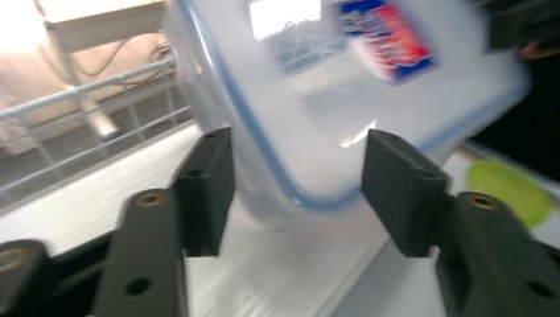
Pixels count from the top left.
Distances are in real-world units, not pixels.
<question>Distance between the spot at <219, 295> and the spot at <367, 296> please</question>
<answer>The distance separating the spot at <219, 295> and the spot at <367, 296> is roughly 17.1 cm.</answer>
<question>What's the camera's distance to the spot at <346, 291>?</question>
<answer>The range from the camera to the spot at <346, 291> is 32.2 cm.</answer>
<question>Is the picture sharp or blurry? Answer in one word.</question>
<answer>Blurry</answer>
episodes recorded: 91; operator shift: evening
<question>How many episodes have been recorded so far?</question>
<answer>91 episodes</answer>
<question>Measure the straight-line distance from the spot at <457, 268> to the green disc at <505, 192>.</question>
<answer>A string stretched from the spot at <457, 268> to the green disc at <505, 192> would measure 43.2 cm.</answer>
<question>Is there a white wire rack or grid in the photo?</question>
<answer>Yes, a white wire grid can be seen on the left side.</answer>
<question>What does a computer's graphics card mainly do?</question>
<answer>It renders images for display.</answer>
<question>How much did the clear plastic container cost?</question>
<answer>The photo doesn't show what the container cost, so I can't tell.</answer>
